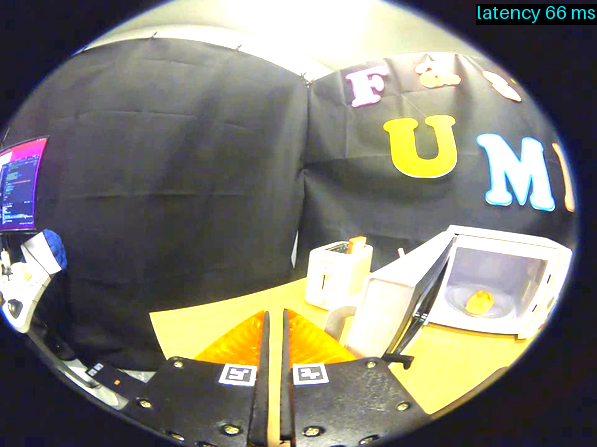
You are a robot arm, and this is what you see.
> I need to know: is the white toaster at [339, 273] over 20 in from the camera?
no
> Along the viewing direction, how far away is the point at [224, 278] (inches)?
31.2 in
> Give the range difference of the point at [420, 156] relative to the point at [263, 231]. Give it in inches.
-10.6 in
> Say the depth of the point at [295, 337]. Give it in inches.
3.9 in
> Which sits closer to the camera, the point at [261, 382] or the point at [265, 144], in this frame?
the point at [261, 382]
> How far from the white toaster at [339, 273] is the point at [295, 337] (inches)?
13.3 in
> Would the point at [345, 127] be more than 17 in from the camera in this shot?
yes
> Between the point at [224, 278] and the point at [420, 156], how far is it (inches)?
38.4 in
